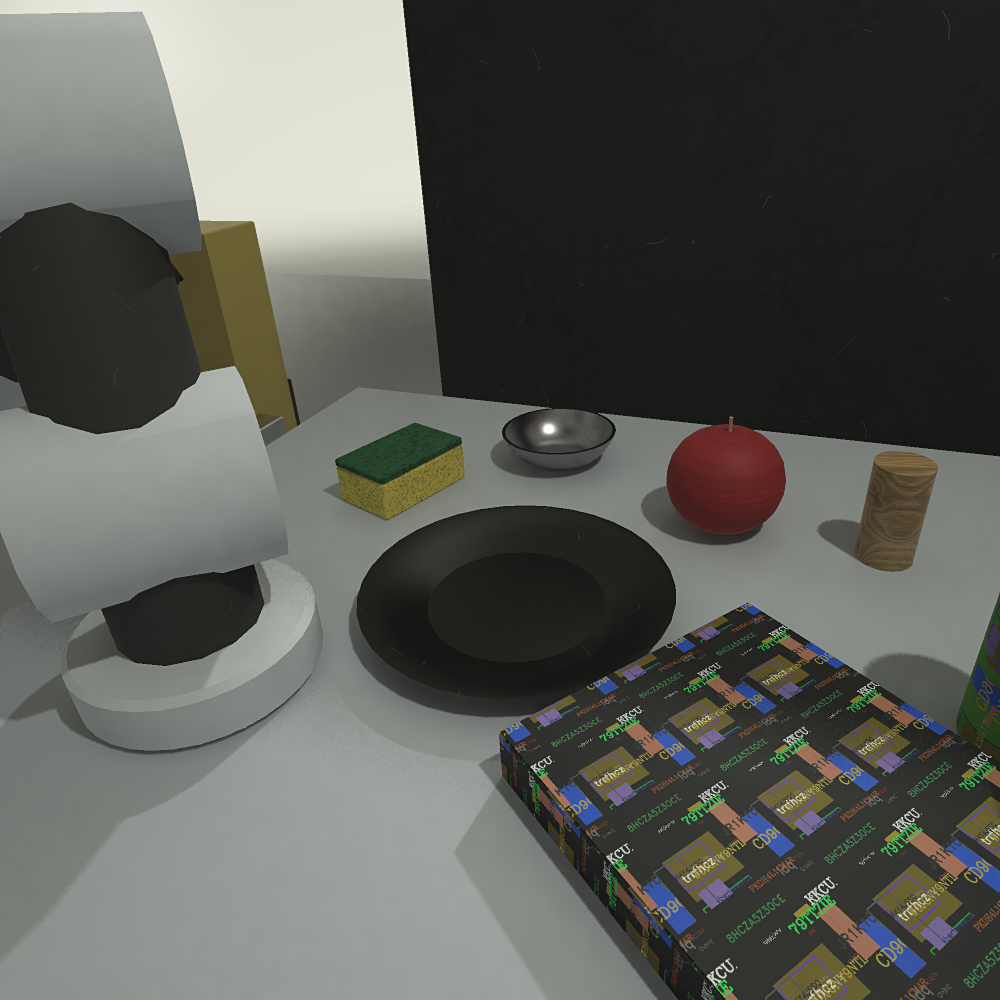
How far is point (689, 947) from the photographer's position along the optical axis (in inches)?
9.77

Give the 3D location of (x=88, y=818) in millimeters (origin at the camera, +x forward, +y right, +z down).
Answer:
(343, -193, 150)

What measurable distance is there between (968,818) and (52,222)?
446 mm

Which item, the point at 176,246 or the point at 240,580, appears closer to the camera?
the point at 176,246

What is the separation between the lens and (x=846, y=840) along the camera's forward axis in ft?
0.916

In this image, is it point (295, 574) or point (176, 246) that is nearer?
point (176, 246)

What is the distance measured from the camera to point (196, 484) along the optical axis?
33.6 centimetres

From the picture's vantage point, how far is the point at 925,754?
0.312 m

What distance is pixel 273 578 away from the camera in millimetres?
445

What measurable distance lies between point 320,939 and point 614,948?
0.115m

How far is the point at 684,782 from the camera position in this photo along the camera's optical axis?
1.005 ft

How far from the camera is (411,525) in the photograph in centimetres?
55.9

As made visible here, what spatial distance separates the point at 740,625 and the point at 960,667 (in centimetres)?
12.3

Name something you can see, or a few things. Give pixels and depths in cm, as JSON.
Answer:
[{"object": "plate", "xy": [516, 601], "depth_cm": 46.2}, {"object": "cylinder", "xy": [894, 510], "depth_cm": 45.3}]

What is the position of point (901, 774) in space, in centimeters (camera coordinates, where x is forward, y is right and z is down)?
(30.4, 16.7, 11.4)

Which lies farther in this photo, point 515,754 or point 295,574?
point 295,574

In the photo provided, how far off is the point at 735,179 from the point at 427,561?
22.00 inches

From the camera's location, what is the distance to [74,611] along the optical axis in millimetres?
347
